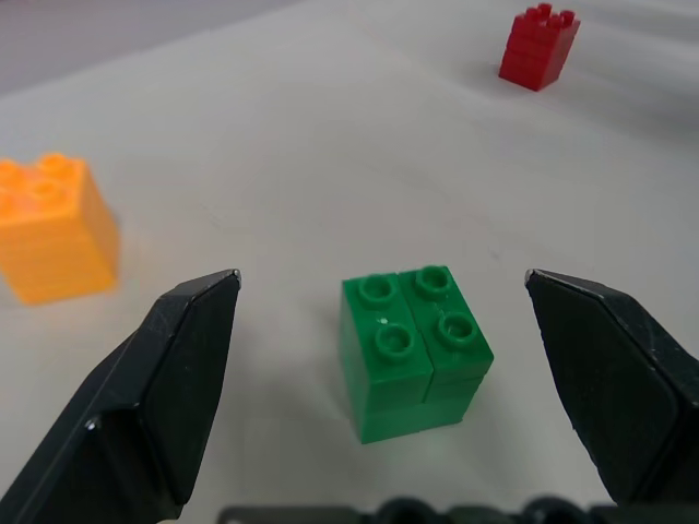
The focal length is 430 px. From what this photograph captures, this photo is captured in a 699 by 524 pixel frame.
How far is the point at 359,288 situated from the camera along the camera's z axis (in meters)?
0.115

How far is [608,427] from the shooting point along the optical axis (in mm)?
72

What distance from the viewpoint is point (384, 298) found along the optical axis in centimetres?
11.4

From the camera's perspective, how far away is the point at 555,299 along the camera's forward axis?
0.303 ft

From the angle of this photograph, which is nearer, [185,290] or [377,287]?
[185,290]

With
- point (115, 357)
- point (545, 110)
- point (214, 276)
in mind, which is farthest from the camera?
point (545, 110)

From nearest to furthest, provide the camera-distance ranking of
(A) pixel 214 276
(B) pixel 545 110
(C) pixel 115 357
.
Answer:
1. (C) pixel 115 357
2. (A) pixel 214 276
3. (B) pixel 545 110

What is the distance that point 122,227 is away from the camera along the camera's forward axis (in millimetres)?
182

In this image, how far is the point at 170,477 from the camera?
0.066m

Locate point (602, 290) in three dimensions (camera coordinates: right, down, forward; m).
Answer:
(0.048, 0.005, 0.080)

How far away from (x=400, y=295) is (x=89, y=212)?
11.0 centimetres

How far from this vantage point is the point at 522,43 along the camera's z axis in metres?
0.267

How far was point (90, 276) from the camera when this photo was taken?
0.152 meters

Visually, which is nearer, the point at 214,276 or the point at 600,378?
the point at 600,378

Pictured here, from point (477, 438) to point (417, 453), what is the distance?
18 millimetres

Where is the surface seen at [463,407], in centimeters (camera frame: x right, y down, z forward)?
(3.3, 4.1, 12.3)

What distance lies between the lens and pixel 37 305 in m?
0.156

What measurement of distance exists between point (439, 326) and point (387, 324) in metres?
0.013

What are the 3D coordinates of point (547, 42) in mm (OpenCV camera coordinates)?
(121, -135, 259)

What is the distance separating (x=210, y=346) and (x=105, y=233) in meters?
0.104

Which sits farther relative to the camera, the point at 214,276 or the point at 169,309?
the point at 214,276

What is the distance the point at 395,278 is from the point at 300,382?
0.046 m

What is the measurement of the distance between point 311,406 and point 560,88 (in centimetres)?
26.9
